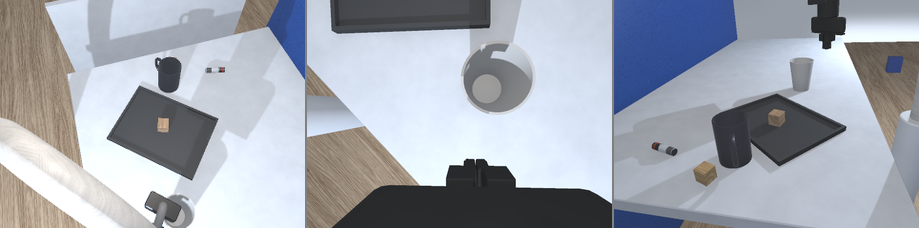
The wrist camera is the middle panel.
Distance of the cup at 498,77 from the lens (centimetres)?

25.7

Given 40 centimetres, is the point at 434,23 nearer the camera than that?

yes

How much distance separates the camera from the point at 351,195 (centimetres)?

103.8

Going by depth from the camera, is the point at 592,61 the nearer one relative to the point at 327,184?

yes

